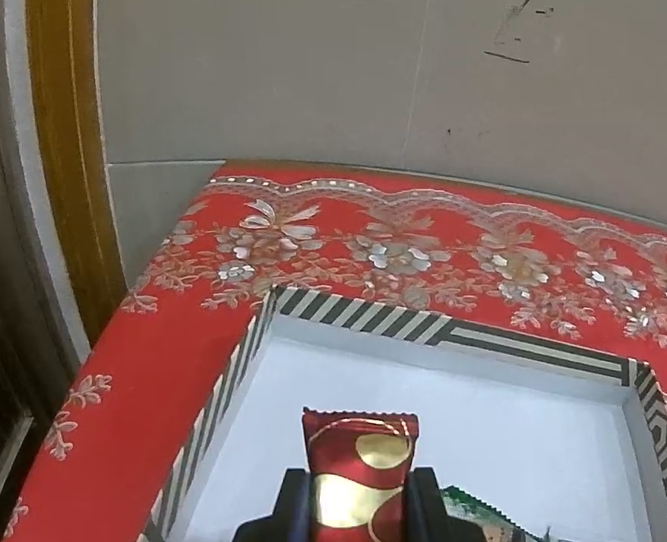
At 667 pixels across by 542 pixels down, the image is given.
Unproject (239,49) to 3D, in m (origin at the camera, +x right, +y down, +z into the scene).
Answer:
(-0.103, -0.247, 0.466)

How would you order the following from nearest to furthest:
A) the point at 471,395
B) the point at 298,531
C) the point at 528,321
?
1. the point at 298,531
2. the point at 471,395
3. the point at 528,321

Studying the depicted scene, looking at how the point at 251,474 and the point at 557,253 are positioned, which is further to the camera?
the point at 557,253

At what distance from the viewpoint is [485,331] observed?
23.8cm

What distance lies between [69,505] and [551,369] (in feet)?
0.844

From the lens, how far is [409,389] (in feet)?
0.782

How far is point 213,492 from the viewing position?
0.178 meters

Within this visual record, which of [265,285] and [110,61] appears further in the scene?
[110,61]

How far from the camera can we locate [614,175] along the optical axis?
20.43 inches

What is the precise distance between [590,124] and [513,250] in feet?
0.803

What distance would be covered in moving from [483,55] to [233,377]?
439 millimetres

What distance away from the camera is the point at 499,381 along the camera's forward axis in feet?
0.799

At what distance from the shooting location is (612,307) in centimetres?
33.5

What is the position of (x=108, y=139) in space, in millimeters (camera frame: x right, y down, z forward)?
(-275, -173, 515)

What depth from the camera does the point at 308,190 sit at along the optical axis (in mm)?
453

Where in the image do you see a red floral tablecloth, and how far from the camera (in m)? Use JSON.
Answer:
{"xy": [516, 265], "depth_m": 0.371}

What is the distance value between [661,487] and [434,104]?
1.439 ft

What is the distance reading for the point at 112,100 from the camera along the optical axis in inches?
19.30
